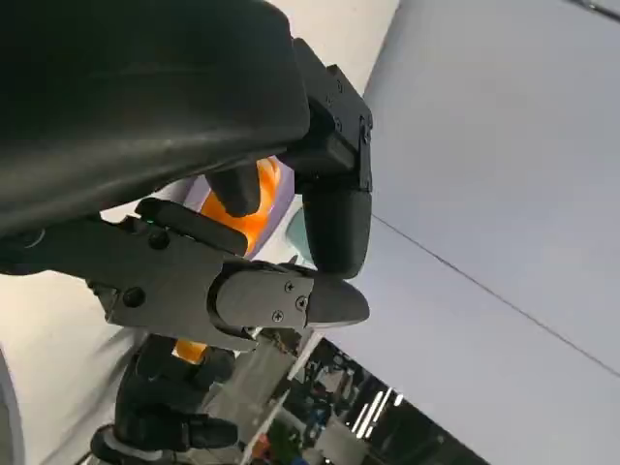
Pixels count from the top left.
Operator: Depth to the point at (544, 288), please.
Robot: It's 58.7 cm away.
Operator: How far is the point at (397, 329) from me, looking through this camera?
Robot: That's 80.2 cm.
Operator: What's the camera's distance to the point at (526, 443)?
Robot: About 73.8 cm from the camera.
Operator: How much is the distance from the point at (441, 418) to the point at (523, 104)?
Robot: About 68.1 cm apart.
